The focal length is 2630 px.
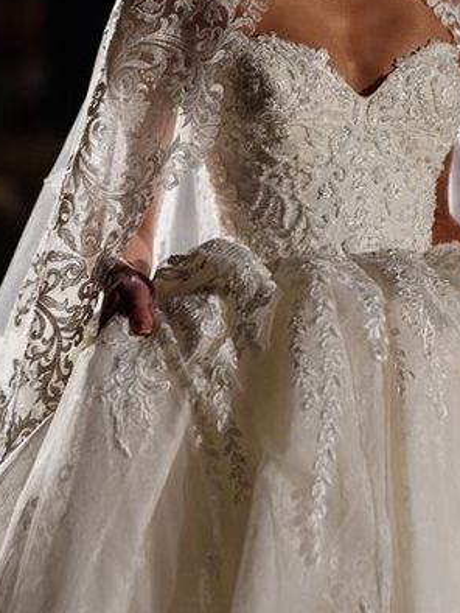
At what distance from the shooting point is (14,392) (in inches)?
141

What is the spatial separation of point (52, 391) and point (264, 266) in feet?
1.10

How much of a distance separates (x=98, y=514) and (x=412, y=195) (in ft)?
2.45

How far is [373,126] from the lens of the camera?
366 cm

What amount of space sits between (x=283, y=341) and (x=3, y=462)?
45cm

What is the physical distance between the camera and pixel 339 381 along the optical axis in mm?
3272

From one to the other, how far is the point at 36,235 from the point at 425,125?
57 centimetres

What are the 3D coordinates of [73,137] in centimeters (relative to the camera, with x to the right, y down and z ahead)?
(-22, -24, 367)

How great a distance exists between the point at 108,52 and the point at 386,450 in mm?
737

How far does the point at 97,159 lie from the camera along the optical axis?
3.59 meters

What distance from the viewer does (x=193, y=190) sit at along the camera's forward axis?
376 cm

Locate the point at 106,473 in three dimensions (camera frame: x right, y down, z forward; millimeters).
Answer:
(-153, 207, 3270)

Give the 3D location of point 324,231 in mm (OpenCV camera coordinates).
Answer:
(130, -104, 3619)

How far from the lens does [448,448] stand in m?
3.29

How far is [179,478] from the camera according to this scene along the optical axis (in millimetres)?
3311

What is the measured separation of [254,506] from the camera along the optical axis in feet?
10.5

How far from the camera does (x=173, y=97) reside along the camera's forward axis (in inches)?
143

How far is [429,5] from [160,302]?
0.67 meters
